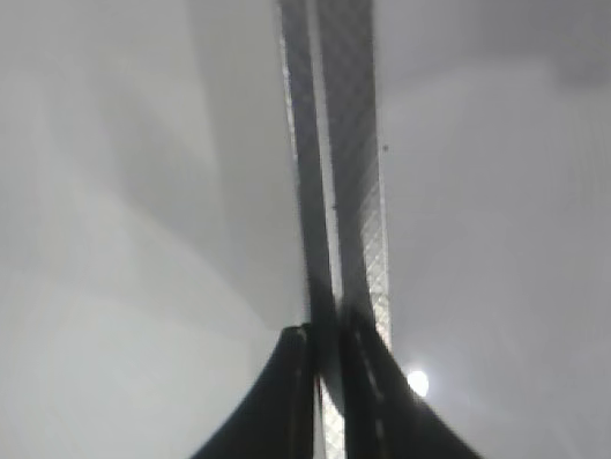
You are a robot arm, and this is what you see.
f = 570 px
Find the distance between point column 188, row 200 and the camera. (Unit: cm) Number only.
11.8

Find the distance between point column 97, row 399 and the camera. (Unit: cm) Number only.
13.6

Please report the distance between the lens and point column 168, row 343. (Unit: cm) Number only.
13.1

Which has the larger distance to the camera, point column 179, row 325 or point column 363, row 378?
point column 179, row 325

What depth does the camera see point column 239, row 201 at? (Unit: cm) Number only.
11.8

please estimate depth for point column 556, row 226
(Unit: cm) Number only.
12.1

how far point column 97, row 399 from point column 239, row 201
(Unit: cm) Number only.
6.0

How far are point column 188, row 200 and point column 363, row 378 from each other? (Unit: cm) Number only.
5.1

